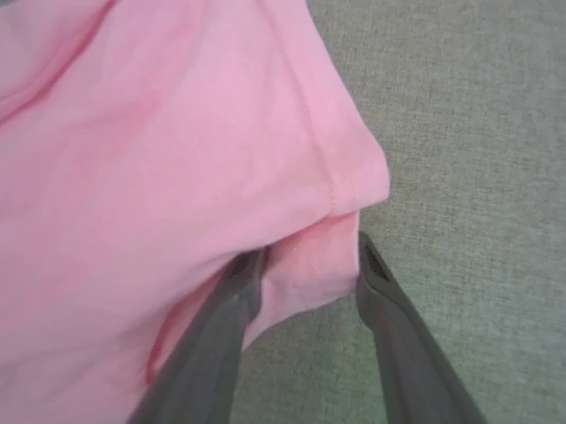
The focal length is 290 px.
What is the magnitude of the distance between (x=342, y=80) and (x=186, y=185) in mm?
69

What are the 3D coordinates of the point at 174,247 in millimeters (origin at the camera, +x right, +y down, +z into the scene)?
(-35, 12, 97)

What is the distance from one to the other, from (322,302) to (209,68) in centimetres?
9.1

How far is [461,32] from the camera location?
0.354ft

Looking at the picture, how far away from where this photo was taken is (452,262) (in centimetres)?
9.4

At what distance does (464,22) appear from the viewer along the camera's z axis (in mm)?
109

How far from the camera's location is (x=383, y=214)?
0.323 feet

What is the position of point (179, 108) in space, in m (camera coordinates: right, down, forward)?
(-0.036, -0.037, 0.103)

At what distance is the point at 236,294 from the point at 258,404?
0.141 ft

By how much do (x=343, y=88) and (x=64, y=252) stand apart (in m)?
0.11

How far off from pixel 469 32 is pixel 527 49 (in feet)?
0.08

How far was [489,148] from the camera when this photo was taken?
0.323 feet

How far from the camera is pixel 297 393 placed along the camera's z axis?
0.09 m

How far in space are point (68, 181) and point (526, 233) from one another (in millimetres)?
160

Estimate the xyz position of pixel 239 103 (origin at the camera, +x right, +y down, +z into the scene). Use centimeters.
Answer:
(-1.5, -3.8, 10.2)

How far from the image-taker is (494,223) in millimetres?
94

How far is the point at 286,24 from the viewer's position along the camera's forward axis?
106 mm

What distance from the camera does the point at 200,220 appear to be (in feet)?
0.32
